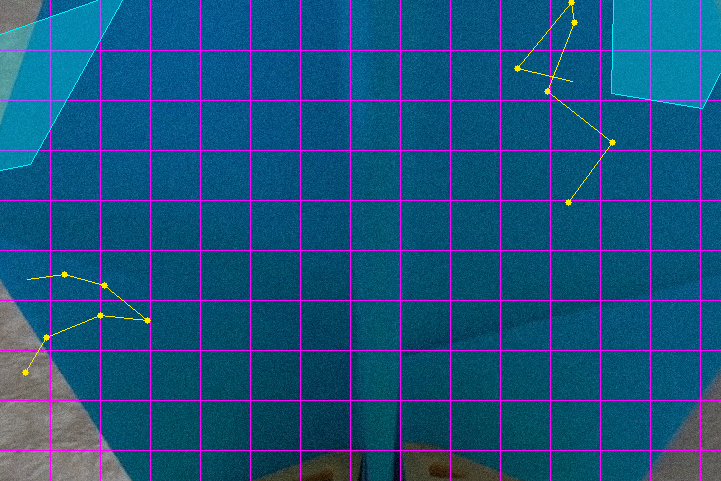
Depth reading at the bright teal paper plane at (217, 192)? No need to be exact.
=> 9 centimeters
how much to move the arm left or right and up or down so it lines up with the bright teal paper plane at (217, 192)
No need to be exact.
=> Left by 3 centimeters / up by 4 centimeters
